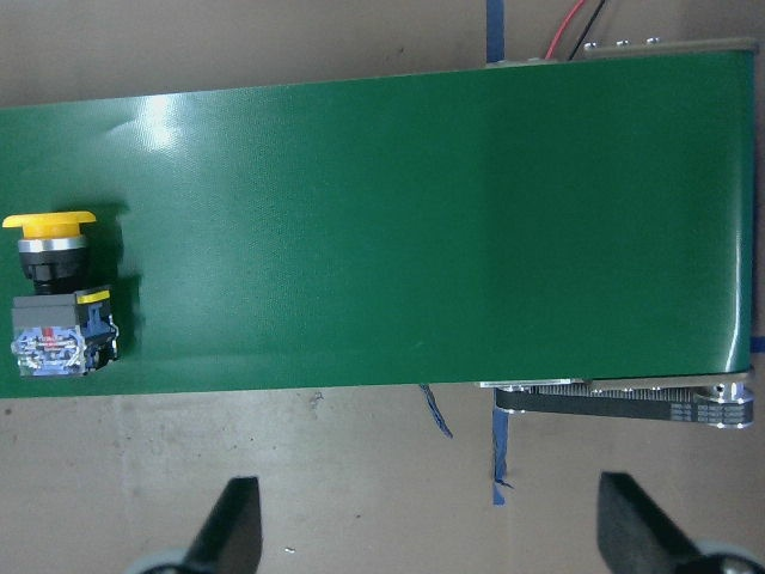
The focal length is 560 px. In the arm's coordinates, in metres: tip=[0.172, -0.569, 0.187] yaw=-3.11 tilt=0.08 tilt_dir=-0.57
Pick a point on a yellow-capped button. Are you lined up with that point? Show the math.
Yellow-capped button: pixel (62, 224)
Going straight down, the gripper lands at: (425, 386)
Offset right in the picture ≈ -0.174 m
Offset up in the picture ≈ 0.087 m
Picture right, in the arm's axes = (cos(yaw), sin(yaw)) = (cos(-3.11), sin(-3.11)) = (-1.000, -0.032)
Picture up, in the arm's axes = (-sin(yaw), cos(yaw)) = (0.032, -1.000)
Move = offset right · picture right + offset up · picture up = -0.174 · (-1.000, -0.032) + 0.087 · (0.032, -1.000) = (0.177, -0.081) m
Target = tip + move = (0.172, -0.569) + (0.177, -0.081) = (0.349, -0.650) m
Length of the move = √(0.177² + (-0.081)²) = 0.195 m
Lined up (within 0.02 m)? 0.195 ≥ 0.02, so no
